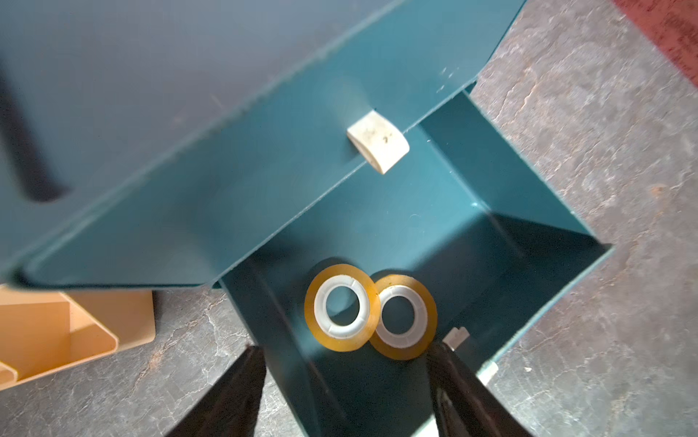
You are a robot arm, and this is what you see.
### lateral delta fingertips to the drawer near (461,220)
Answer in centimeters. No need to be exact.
9 centimeters right or so.

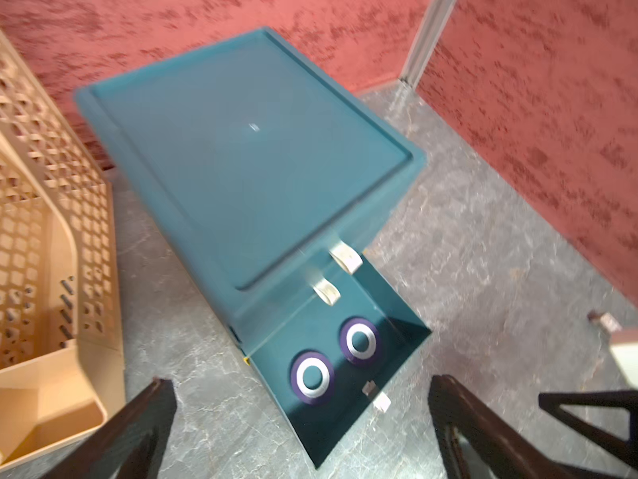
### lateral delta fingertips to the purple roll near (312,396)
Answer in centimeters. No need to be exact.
1 centimeter right or so.

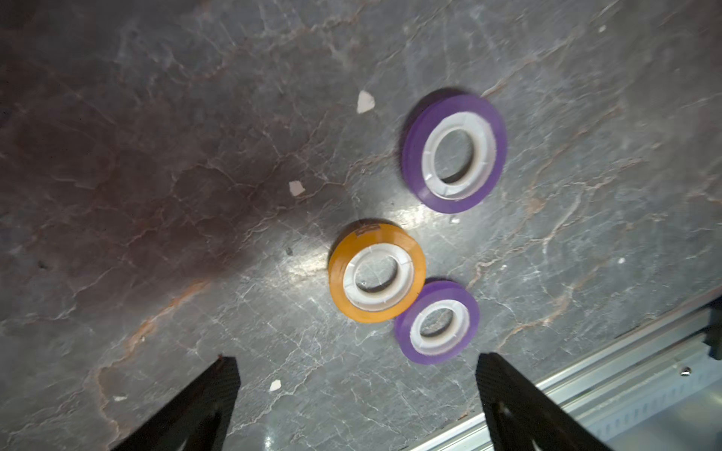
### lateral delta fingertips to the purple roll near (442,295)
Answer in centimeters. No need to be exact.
5 centimeters right or so.

